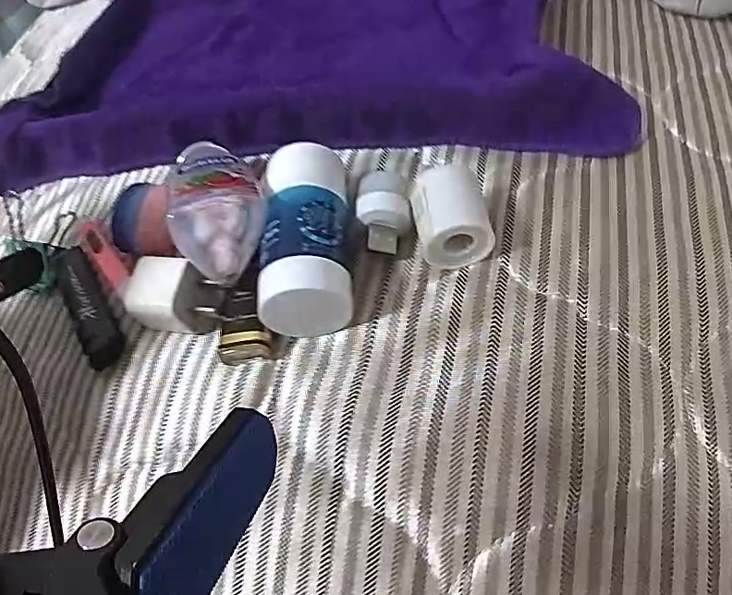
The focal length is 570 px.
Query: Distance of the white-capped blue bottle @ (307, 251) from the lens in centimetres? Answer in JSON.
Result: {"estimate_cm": 21}
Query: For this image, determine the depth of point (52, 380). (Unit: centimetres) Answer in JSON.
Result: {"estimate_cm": 25}
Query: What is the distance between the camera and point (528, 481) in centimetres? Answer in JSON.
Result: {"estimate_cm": 18}
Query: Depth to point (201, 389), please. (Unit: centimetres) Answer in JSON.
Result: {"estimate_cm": 23}
